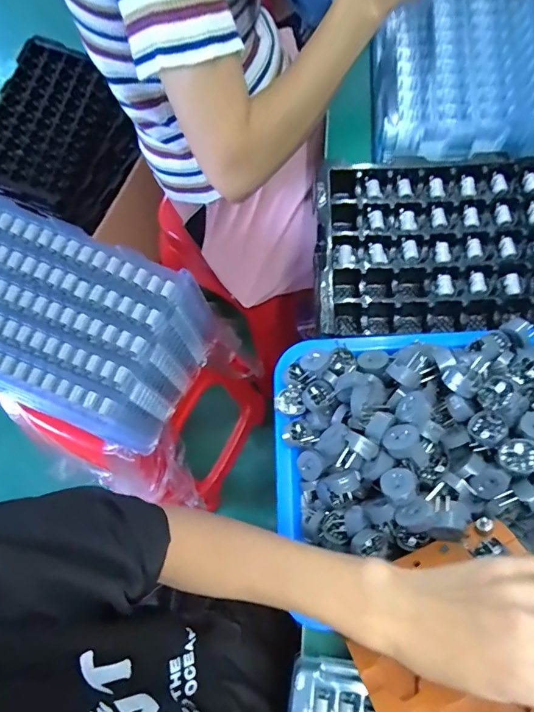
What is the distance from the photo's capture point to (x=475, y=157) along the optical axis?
0.510 m

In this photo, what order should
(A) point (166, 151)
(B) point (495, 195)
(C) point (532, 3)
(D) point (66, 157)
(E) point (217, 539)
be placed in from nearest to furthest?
1. (E) point (217, 539)
2. (B) point (495, 195)
3. (C) point (532, 3)
4. (A) point (166, 151)
5. (D) point (66, 157)

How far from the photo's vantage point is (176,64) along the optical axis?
0.470 m

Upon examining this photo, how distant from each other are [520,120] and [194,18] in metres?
0.332

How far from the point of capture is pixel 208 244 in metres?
0.766

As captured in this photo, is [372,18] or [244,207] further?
[244,207]

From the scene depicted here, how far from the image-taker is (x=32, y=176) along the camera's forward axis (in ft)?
3.449

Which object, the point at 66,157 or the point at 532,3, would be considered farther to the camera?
the point at 66,157

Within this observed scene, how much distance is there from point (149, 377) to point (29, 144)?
0.712m

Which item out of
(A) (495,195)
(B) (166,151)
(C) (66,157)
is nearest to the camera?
(A) (495,195)

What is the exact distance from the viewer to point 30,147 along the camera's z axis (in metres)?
1.051

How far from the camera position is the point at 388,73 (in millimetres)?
549

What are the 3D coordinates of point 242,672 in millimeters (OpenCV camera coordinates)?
(-27, 339, 391)

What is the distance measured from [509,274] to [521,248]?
0.111ft

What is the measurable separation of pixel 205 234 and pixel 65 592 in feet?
2.005

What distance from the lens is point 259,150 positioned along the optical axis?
1.688ft

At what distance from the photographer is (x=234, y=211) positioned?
28.85 inches

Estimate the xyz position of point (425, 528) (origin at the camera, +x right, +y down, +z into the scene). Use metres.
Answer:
(0.121, 0.136, 0.301)

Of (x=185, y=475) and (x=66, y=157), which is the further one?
(x=66, y=157)

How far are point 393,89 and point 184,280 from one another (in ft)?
1.017

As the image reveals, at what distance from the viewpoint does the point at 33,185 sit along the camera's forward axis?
1.050 meters

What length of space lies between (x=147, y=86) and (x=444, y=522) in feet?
1.976

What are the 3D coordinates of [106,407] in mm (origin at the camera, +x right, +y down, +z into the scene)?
(-194, 78, 545)
